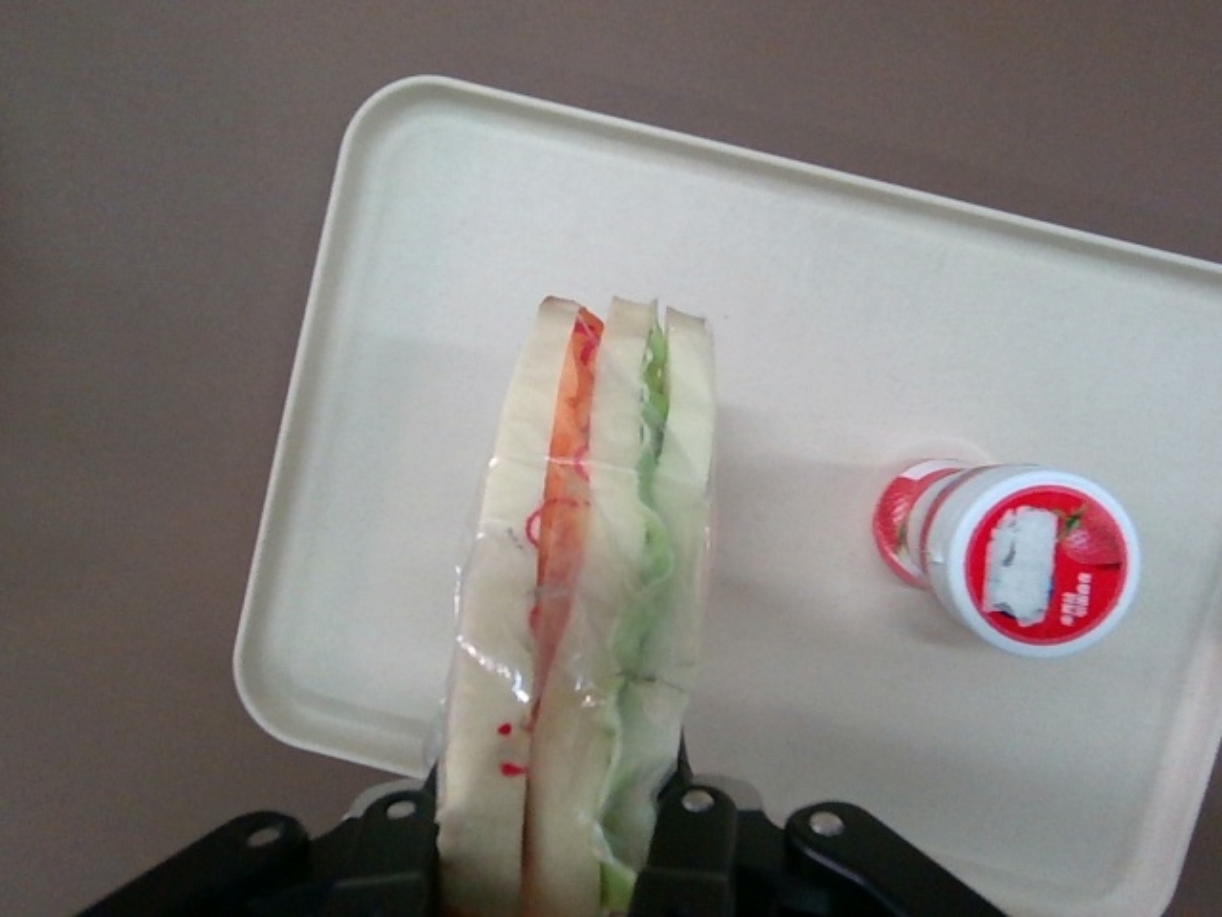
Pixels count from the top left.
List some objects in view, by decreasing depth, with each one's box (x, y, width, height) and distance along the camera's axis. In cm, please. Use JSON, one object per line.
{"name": "white tray", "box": [235, 78, 987, 839], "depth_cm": 28.2}
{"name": "red and white jar", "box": [873, 460, 267, 197], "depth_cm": 20.4}

